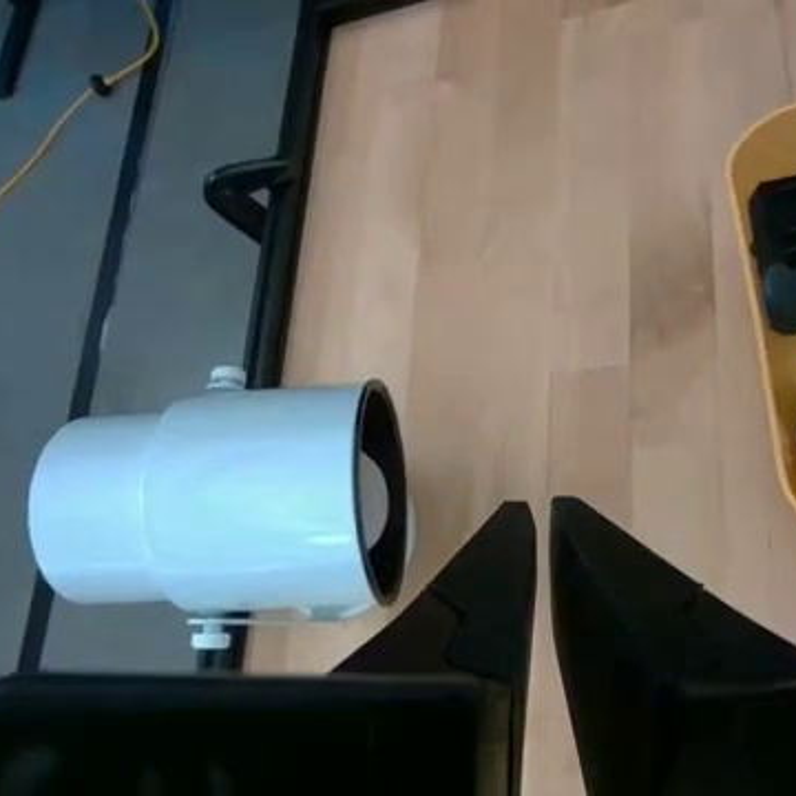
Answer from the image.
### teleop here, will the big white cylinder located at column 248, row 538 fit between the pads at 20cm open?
yep

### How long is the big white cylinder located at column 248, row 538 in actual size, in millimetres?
170mm

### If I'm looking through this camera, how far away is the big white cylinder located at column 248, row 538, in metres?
0.296m

